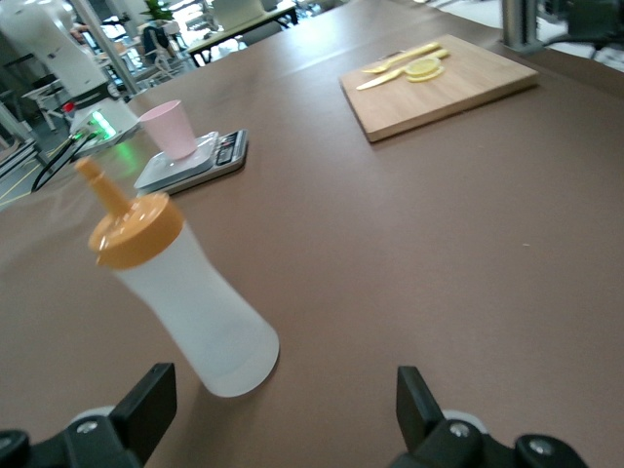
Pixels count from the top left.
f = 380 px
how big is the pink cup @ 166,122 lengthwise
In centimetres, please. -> 10.6 centimetres
